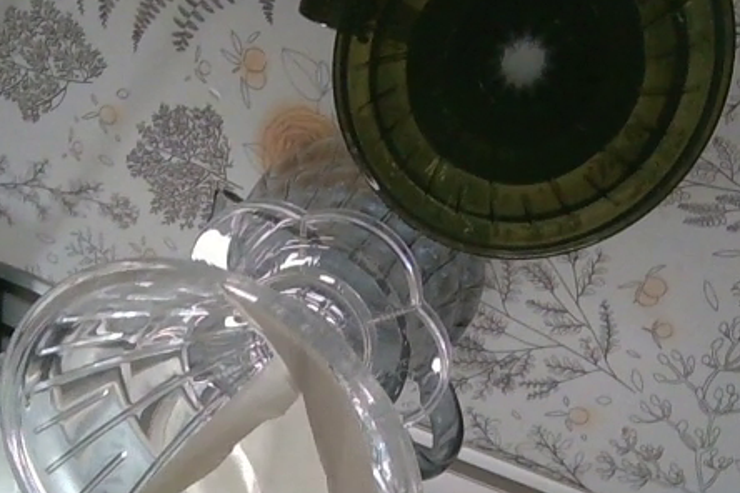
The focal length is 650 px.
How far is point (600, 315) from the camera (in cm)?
28.0
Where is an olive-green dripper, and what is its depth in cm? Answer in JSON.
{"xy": [537, 50], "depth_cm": 24.8}
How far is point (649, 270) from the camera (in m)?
0.27
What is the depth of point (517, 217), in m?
0.21
